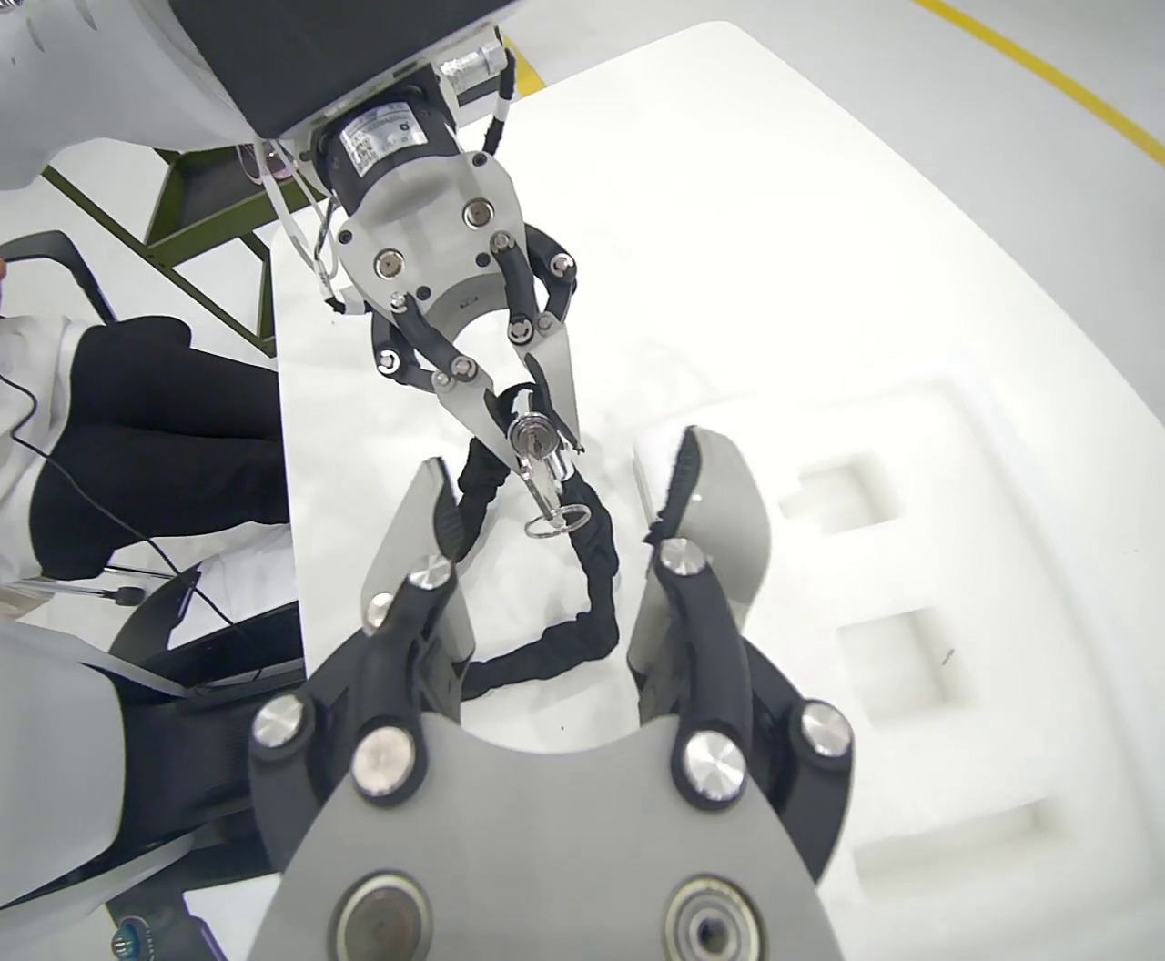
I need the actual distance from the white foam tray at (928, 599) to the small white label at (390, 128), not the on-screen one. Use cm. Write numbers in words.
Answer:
Thirty-three centimetres.
